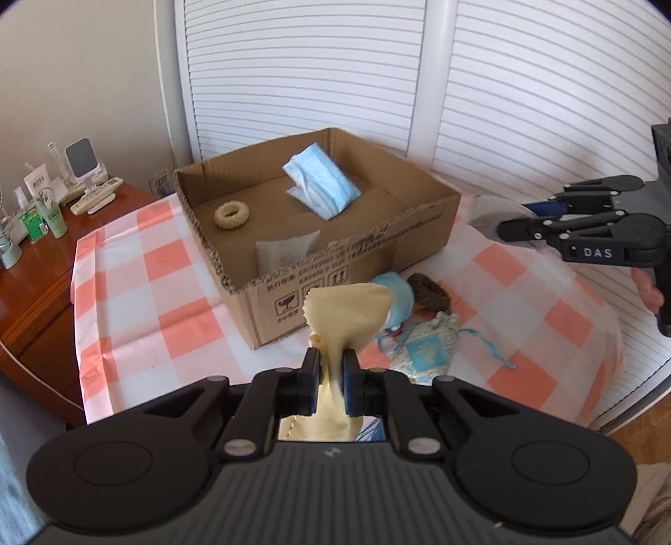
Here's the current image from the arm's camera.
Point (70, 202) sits 0.539m from the camera.
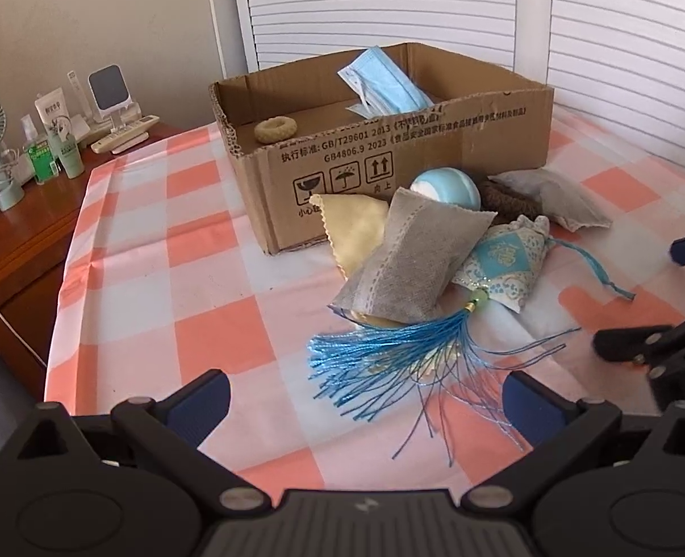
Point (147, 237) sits 0.324m from the camera.
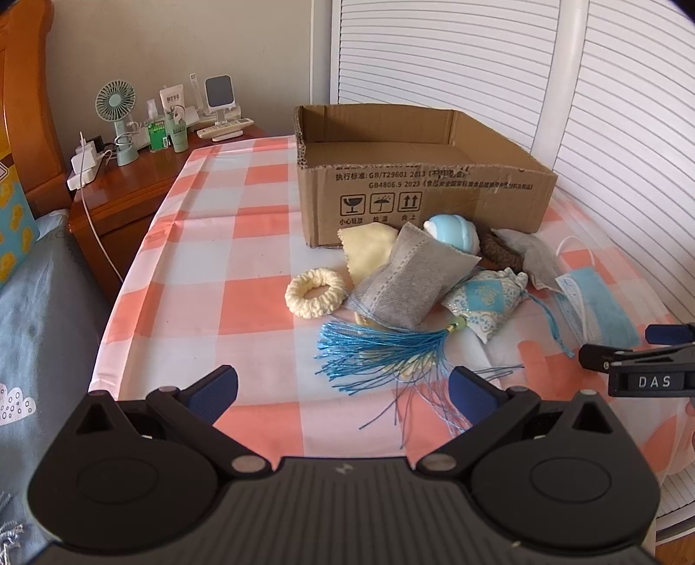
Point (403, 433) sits 0.170m from the camera.
